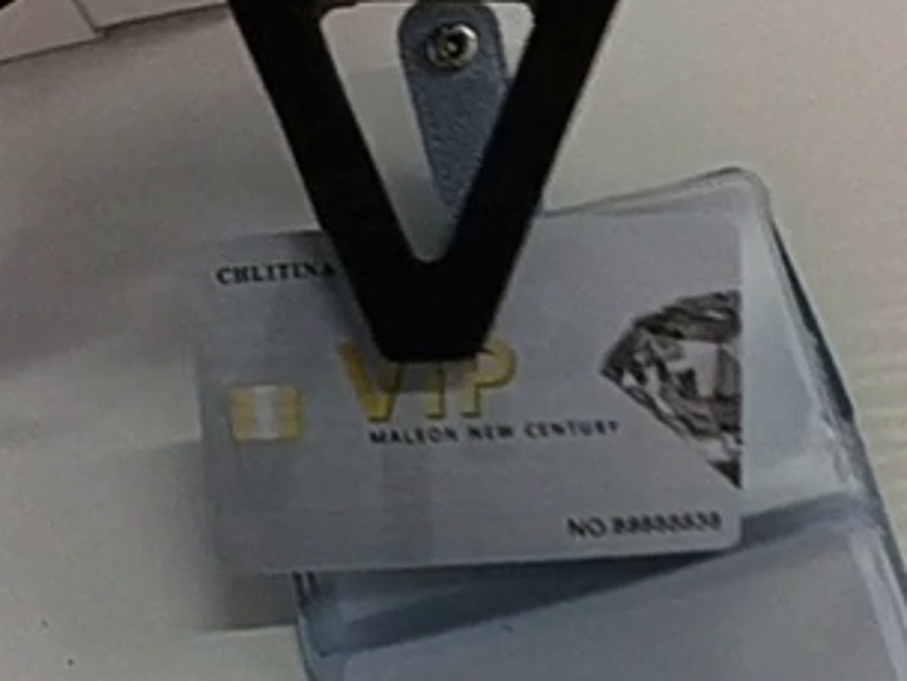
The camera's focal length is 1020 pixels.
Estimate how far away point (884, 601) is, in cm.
15.6
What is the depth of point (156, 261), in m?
0.225
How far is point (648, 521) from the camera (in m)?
0.160
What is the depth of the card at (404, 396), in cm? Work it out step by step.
True size ~ 8.5 cm
Opposite edges: (202, 407), (741, 378)
Size in the image = sqrt((741 - 202)**2 + (407 - 378)**2) = 540 px
Distance = focal length * true size / size in the image = 1020 * 8.5 / 540 = 16.1 cm
